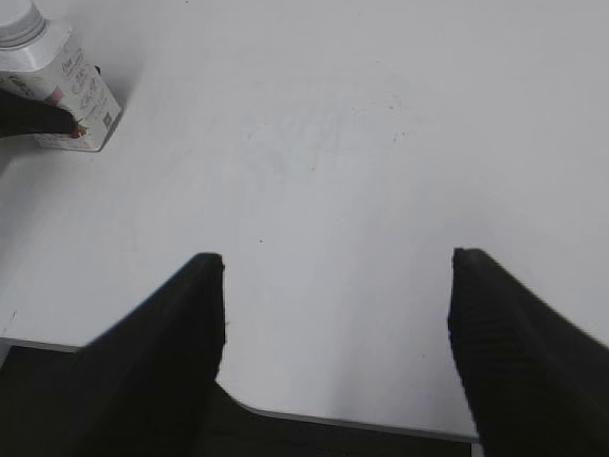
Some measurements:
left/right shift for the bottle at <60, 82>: 20.3 cm to the left
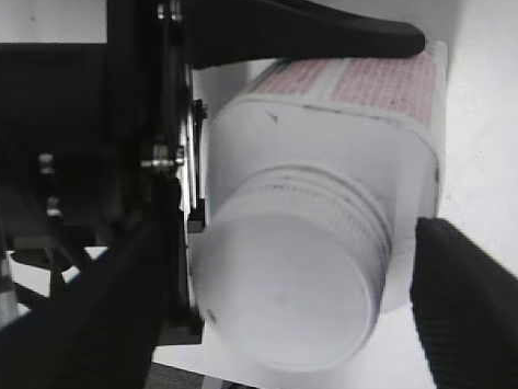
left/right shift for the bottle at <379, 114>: 2.0 cm to the right
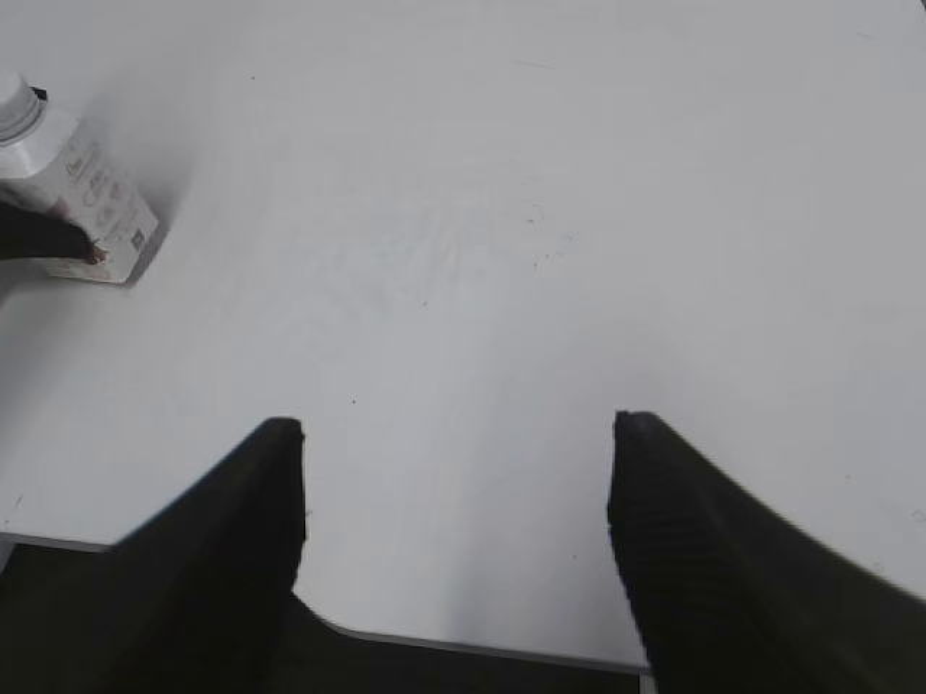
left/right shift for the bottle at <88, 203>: 20.5 cm to the left
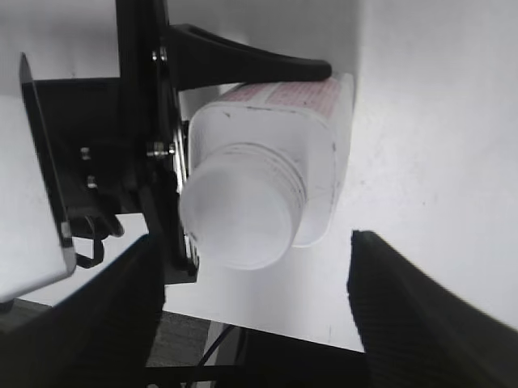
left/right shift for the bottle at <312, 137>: 1.9 cm to the right
